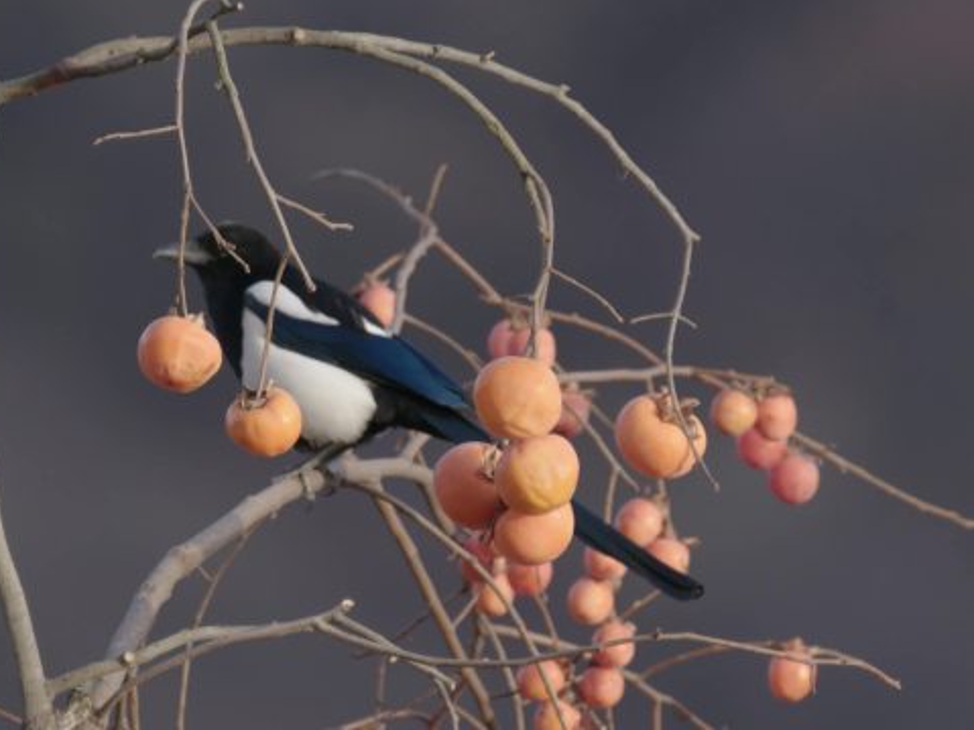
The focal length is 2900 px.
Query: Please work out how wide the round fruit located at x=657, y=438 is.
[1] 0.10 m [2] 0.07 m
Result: 2
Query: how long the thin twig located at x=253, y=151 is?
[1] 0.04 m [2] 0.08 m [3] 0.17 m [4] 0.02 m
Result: 3
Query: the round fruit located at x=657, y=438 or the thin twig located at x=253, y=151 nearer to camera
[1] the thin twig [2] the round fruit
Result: 1
